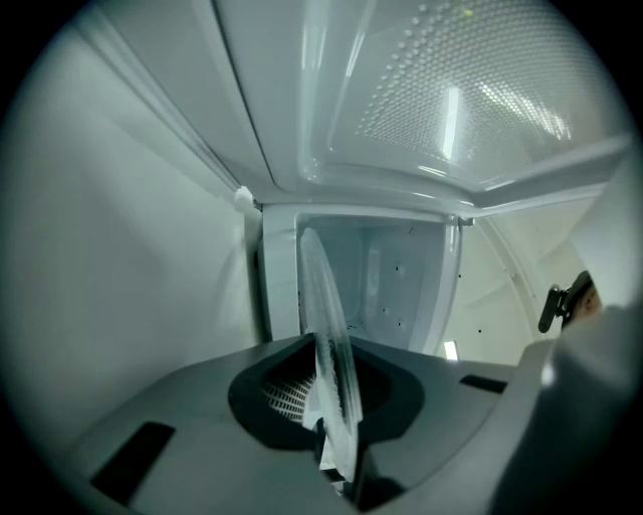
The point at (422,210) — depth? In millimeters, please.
about 133mm
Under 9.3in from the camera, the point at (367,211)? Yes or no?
yes
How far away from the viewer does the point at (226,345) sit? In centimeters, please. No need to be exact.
about 9cm
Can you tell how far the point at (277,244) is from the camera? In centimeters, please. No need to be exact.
about 13cm
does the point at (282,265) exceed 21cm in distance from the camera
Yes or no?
no
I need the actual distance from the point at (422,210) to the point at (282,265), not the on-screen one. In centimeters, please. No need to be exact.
about 15cm
